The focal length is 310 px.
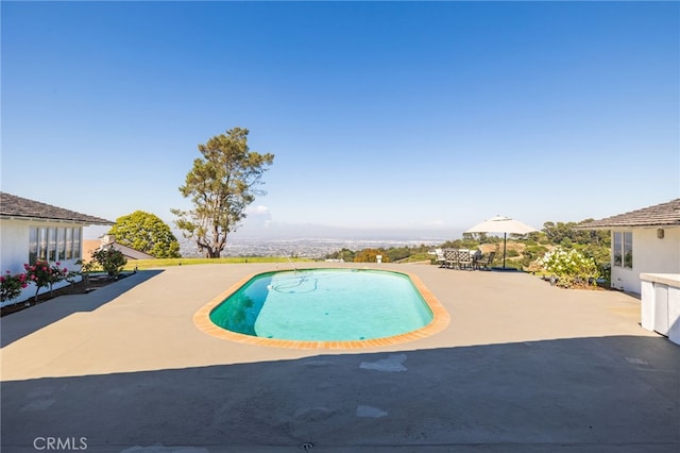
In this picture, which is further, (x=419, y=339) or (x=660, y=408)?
(x=419, y=339)

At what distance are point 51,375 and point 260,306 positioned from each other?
18.9ft

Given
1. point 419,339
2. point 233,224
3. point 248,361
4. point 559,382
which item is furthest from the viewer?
point 233,224

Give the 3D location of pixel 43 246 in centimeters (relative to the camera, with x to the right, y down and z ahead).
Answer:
(-978, 65, 1005)

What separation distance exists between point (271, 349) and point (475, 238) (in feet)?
100

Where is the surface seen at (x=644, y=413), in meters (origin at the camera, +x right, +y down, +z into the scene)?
(3.16, 1.93, 3.17)

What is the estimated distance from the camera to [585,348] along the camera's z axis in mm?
5066

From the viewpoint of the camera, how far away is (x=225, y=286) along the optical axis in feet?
36.0

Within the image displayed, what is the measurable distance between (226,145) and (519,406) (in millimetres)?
26772

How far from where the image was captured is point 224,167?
2642 centimetres

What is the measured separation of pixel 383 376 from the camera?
3984 millimetres

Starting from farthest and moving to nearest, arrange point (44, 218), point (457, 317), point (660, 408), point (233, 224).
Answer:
point (233, 224) → point (44, 218) → point (457, 317) → point (660, 408)

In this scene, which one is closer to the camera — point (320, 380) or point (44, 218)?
point (320, 380)

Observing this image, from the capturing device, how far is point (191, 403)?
3.32 meters

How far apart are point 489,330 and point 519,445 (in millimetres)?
3709

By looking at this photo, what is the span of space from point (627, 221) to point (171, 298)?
1446cm

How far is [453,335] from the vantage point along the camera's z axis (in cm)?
572

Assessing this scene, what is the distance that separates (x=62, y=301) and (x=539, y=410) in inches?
435

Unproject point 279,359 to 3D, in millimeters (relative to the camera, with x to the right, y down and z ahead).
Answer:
(-899, 1997, 4574)

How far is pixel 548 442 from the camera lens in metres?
2.67

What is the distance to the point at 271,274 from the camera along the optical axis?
15102 millimetres

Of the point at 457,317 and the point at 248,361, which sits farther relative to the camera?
the point at 457,317

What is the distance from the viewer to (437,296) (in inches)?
369
